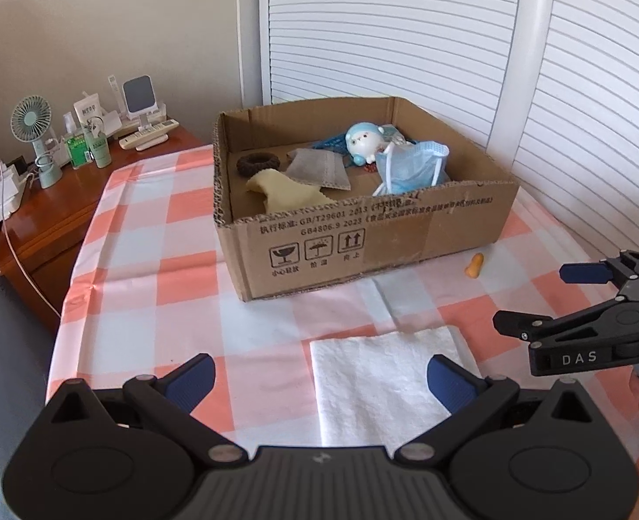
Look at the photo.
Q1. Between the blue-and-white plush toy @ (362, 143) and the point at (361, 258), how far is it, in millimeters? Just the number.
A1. 167

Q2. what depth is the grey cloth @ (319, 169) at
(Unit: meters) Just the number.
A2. 0.324

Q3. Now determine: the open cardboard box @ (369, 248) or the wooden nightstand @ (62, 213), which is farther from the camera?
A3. wooden nightstand

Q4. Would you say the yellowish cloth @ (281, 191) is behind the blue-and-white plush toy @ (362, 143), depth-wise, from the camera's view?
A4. no

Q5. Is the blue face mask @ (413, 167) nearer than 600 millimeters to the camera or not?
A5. yes

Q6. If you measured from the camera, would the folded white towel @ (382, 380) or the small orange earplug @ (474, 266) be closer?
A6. folded white towel

